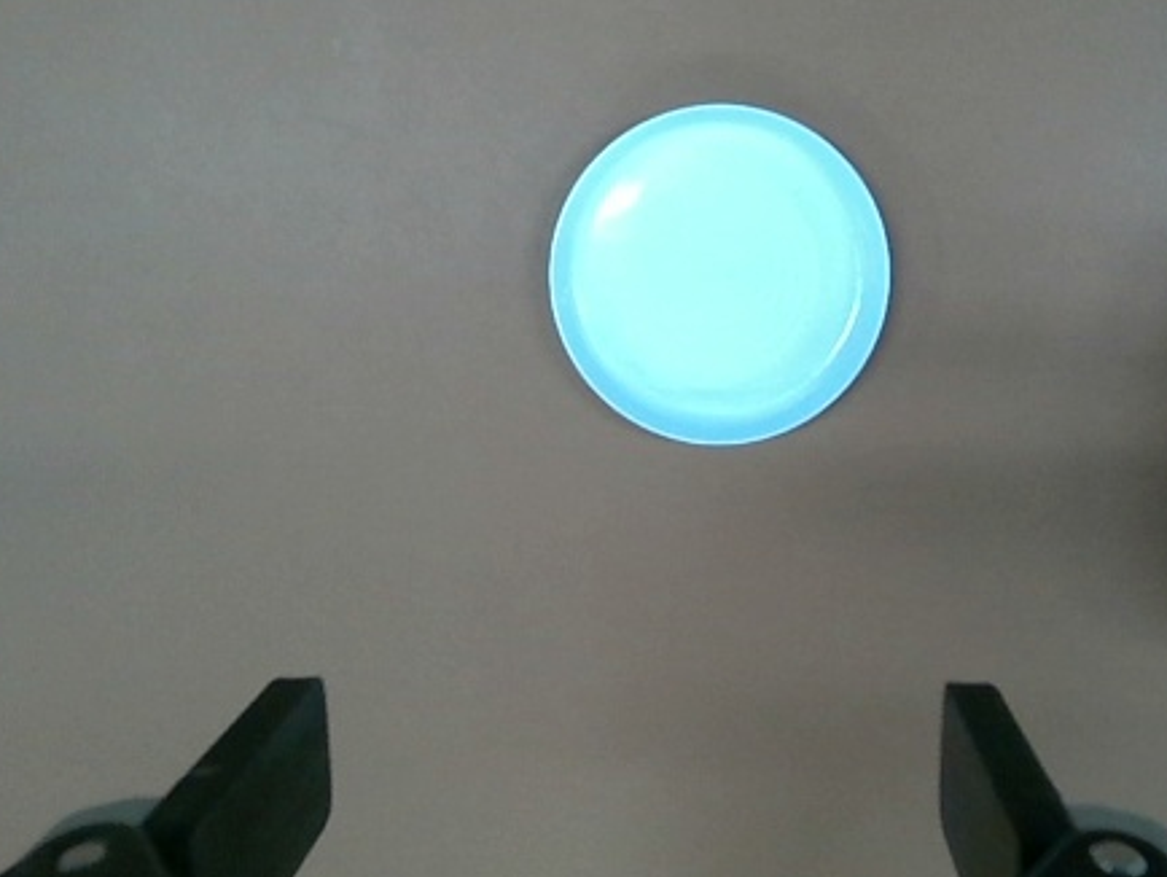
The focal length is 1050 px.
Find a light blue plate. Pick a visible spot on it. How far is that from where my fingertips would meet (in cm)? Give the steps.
Where the fingertips would meet: pixel (634, 742), depth ≈ 16.4 cm
Light blue plate: pixel (719, 267), depth ≈ 58.4 cm
Forward = object depth − fingertip depth = 58.4 − 16.4 = 42.0 cm
Right of the fingertips ≈ 2.1 cm
Down from the fingertips ≈ -10.7 cm
Straight-line distance = √(forward² + right² + down²) = √(42.0² + 2.1² + (-10.7)²) = 43.4 cm
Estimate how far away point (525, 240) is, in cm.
58.8
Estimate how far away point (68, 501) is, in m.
0.608
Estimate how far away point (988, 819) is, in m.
0.126
